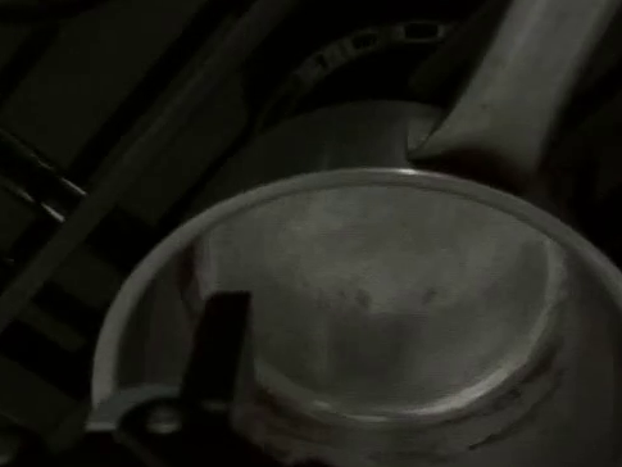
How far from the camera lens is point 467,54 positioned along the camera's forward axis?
0.926 ft

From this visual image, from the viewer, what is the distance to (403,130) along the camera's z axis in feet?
0.799

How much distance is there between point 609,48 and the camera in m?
0.285

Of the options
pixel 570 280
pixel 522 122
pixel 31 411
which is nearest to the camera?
pixel 522 122

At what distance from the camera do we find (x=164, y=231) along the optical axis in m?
0.354

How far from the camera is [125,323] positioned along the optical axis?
0.801 ft

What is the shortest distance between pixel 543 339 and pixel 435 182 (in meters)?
0.128

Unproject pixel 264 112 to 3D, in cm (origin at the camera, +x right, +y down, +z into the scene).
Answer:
(-1.5, -4.1, 31.4)

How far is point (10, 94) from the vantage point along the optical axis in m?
0.339

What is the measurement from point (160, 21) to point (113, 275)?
106mm

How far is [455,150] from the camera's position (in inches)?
8.61

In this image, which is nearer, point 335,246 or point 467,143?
point 467,143

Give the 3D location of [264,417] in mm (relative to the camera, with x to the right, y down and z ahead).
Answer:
(-16, 65, 337)

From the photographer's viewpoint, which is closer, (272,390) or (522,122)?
(522,122)

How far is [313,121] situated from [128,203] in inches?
4.45

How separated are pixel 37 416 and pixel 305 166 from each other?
0.222 meters

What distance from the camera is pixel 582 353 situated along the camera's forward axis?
0.298m

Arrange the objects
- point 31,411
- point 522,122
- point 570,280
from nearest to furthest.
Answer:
point 522,122
point 570,280
point 31,411

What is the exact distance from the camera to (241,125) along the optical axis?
328 millimetres

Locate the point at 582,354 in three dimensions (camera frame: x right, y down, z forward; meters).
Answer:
(0.086, 0.039, 0.298)

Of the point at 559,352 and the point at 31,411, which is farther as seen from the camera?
the point at 31,411

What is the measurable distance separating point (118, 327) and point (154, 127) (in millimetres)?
81

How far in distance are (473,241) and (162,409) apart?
21.0 cm
